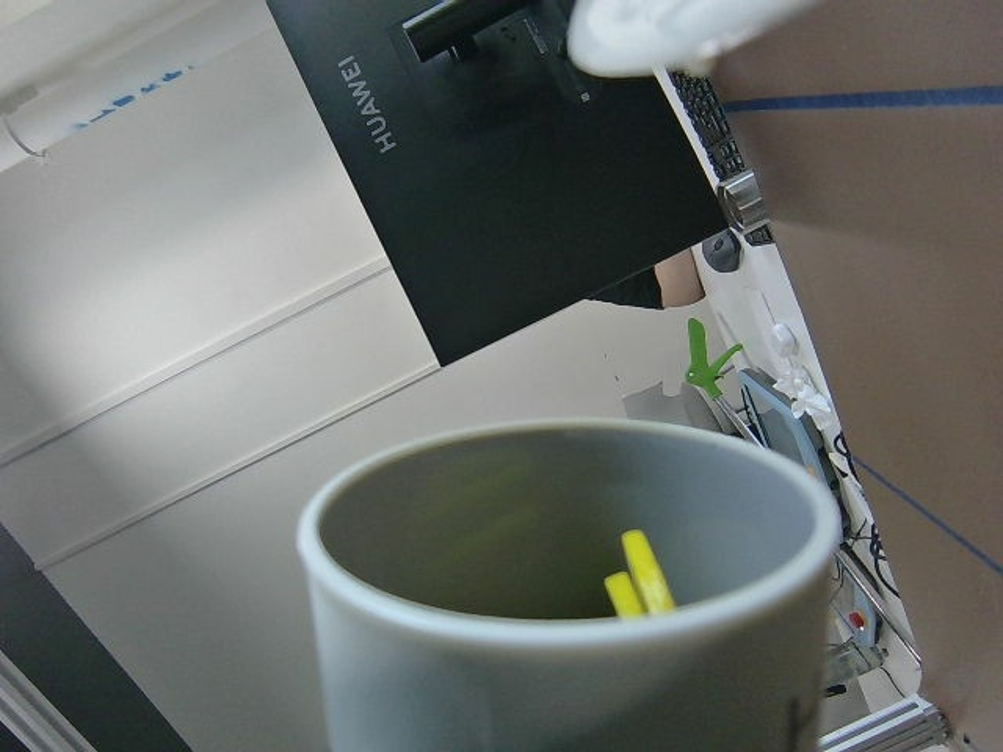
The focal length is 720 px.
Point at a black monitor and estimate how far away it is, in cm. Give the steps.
Position in the image: (524, 180)
Endpoints: (354, 183), (585, 73)
Size in pixels = √((585 − 354)² + (183 − 73)²) = 256 px
Actual size ≈ 25.2 cm
Depth = focal length × actual size ÷ size in pixels = 720 × 25.2 ÷ 256 = 70.9 cm
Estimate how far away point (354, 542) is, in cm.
13.2
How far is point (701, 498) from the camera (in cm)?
14.4
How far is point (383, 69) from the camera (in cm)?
72.2
